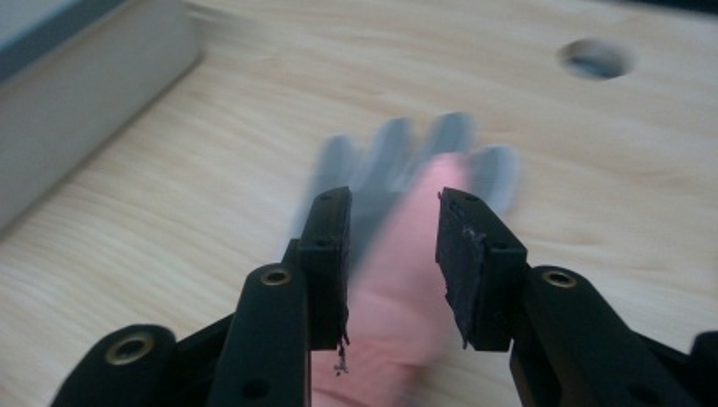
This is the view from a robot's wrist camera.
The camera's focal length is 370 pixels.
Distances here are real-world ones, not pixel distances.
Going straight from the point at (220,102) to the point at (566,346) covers 29 centimetres.
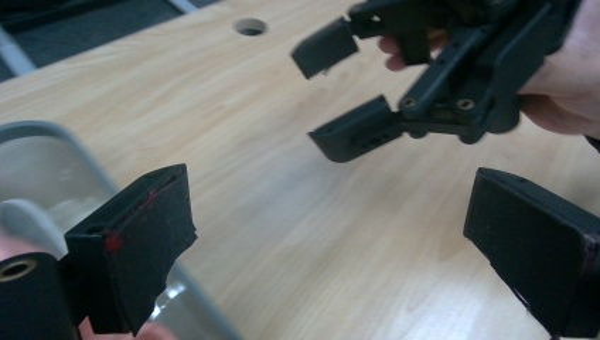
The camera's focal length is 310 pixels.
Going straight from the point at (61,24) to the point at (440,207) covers 176 centimetres.
